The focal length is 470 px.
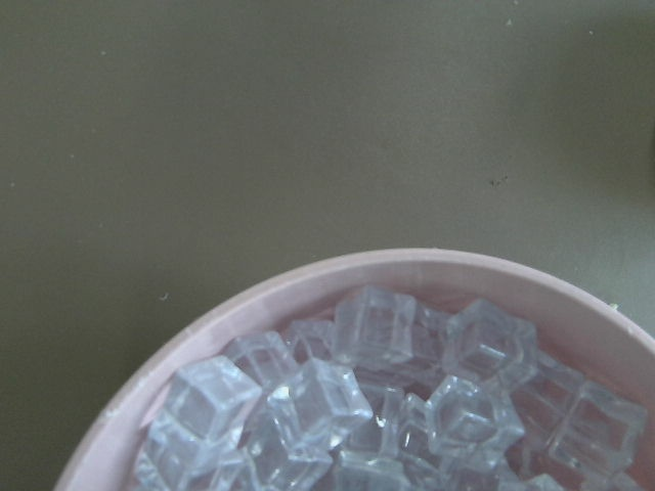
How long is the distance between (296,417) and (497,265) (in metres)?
0.076

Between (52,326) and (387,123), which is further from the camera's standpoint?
(387,123)

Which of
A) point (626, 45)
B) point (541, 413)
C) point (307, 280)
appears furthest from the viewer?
point (626, 45)

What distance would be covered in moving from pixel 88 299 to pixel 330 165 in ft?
0.423

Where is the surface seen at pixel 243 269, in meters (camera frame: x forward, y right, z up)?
(0.224, -0.041, -0.012)

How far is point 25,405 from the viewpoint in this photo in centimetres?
20.7

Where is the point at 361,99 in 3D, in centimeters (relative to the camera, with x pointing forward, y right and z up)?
(24.1, 1.7, 7.4)

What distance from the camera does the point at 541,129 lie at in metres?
0.248

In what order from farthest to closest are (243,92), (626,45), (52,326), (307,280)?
(626,45), (243,92), (52,326), (307,280)

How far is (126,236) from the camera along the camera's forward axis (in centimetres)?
22.1

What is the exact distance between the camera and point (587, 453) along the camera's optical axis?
0.501 feet

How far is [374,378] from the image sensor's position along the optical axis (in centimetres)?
16.2

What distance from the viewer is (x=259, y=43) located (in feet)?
0.789

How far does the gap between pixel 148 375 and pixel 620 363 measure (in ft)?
0.447

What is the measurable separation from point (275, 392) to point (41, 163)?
0.532 feet

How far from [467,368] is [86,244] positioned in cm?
17.5

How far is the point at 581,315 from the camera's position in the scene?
13.8 centimetres

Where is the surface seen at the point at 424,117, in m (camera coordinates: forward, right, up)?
(0.243, 0.049, 0.065)

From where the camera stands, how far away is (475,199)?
0.784 ft

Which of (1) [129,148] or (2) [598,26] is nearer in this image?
(1) [129,148]

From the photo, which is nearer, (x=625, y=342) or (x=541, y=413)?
(x=625, y=342)

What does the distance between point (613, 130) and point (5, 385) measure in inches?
12.67

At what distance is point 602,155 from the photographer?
9.81 inches
